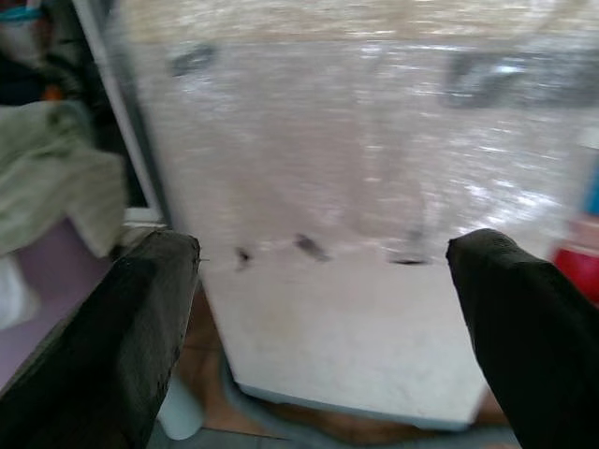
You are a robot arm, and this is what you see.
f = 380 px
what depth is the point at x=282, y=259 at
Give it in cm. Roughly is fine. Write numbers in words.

Fifty centimetres.

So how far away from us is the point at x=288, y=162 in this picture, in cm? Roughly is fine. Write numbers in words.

Forty-one centimetres.

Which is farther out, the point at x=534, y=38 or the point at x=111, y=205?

The point at x=111, y=205.

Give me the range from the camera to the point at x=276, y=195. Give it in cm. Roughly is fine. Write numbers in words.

Forty-four centimetres.

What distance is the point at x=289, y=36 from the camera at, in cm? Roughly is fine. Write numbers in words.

Thirty-four centimetres.

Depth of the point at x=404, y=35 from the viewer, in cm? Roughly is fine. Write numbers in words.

Thirty-one centimetres.

